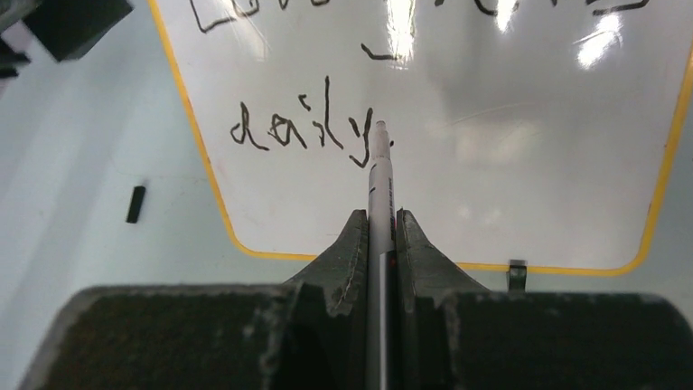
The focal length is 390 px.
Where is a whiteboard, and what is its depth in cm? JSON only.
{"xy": [519, 59], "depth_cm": 24.2}
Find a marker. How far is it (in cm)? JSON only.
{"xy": [381, 252], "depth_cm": 11.4}
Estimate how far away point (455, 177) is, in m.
0.29
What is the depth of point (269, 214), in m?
0.34
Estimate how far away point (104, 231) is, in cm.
43.9
